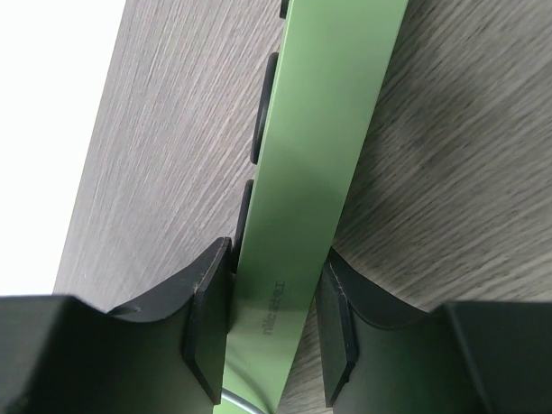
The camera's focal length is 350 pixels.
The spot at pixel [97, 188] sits 35.9 centimetres from the camera.
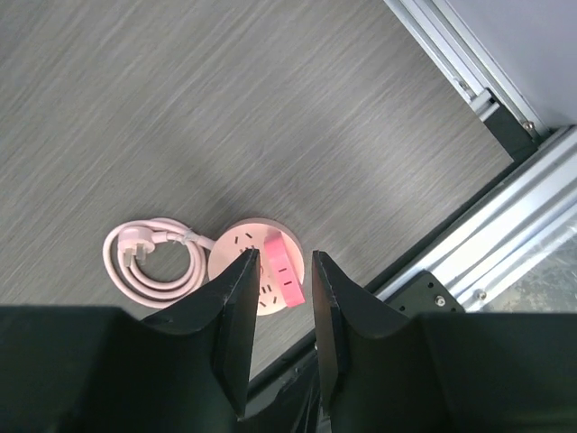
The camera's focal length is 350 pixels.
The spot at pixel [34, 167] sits 38.3 centimetres from the camera.
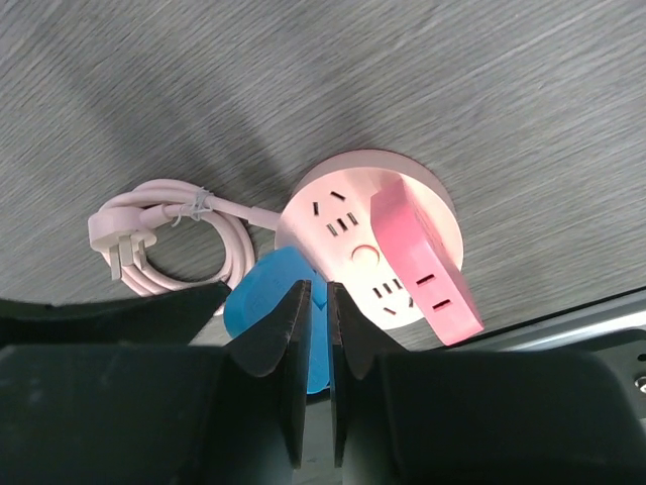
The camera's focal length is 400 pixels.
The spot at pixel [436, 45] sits 18.4 centimetres from the camera.
